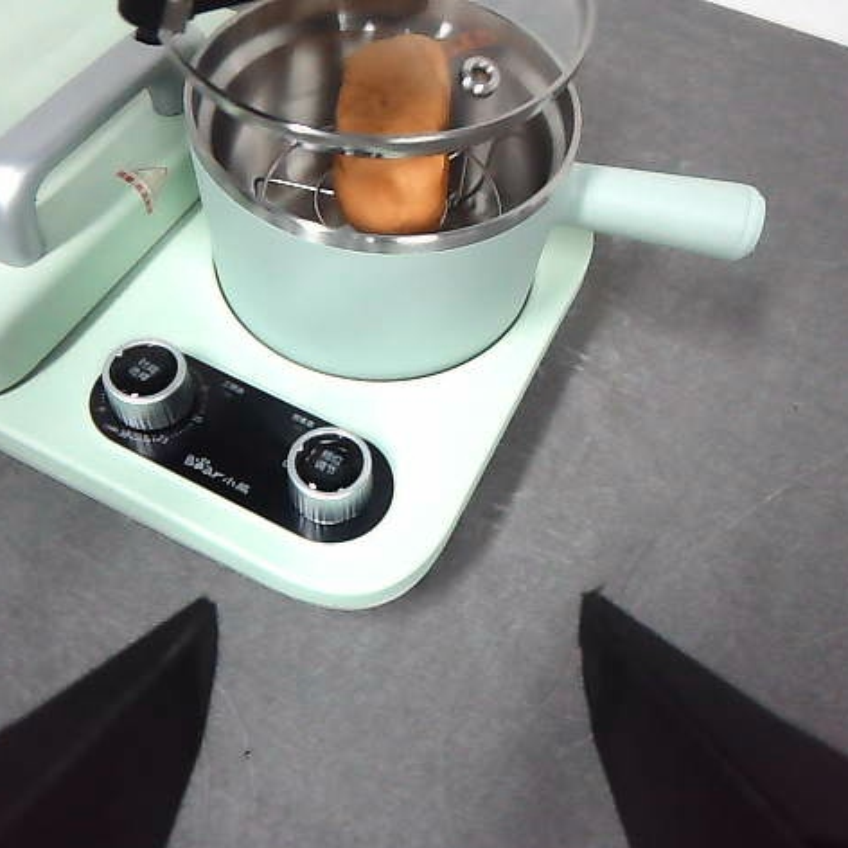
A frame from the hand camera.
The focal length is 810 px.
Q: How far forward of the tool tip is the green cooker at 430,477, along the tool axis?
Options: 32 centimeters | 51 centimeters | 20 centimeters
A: 20 centimeters
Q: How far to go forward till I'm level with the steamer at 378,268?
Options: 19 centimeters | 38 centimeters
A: 19 centimeters
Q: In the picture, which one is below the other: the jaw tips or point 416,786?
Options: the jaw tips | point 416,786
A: point 416,786
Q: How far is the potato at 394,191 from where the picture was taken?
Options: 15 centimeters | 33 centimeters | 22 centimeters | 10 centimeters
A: 33 centimeters
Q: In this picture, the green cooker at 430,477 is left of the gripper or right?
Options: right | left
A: right
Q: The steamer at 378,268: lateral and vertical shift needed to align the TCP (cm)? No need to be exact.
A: left: 1 centimeter; up: 2 centimeters
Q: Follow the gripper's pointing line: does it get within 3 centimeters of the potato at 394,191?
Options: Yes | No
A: No
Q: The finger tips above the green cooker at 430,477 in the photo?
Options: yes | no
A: no
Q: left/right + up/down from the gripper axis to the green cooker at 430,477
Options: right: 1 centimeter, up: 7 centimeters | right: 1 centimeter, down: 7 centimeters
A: right: 1 centimeter, down: 7 centimeters
